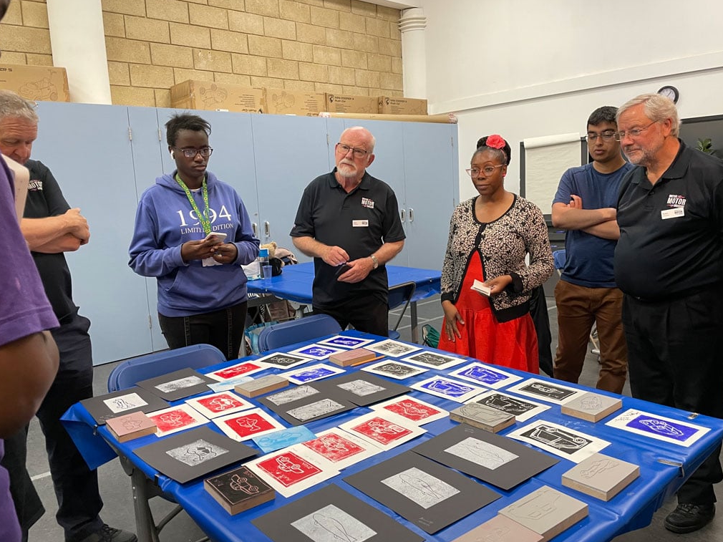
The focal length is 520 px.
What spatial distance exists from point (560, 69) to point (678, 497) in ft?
18.2

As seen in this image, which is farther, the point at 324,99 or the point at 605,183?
the point at 324,99

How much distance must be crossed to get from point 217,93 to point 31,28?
1673 millimetres

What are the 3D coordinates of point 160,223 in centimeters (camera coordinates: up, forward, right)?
(21, 239, -91)

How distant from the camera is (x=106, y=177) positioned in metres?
4.58

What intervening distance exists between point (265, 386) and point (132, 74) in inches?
195

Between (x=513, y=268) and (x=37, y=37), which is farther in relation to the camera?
(x=37, y=37)

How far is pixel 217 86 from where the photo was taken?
17.7 ft

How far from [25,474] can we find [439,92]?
7229 millimetres

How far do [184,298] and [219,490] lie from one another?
1.43 m

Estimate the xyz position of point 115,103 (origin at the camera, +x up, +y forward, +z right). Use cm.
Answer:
(170, 537, -249)

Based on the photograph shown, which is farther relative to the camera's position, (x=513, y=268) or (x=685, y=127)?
(x=685, y=127)

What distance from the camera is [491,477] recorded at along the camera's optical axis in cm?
111

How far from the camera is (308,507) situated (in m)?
1.04

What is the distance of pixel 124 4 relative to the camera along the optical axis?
535 cm

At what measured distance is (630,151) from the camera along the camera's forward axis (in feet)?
6.84

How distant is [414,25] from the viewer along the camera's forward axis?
767cm

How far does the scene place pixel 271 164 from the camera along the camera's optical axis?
18.4 ft

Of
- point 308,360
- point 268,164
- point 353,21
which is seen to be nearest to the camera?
point 308,360

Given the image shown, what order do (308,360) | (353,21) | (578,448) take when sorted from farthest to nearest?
1. (353,21)
2. (308,360)
3. (578,448)

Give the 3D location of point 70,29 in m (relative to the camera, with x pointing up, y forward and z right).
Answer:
(2.14, 4.71, -2.59)

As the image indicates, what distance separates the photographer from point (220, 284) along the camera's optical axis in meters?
2.43

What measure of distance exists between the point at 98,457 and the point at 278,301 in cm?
271
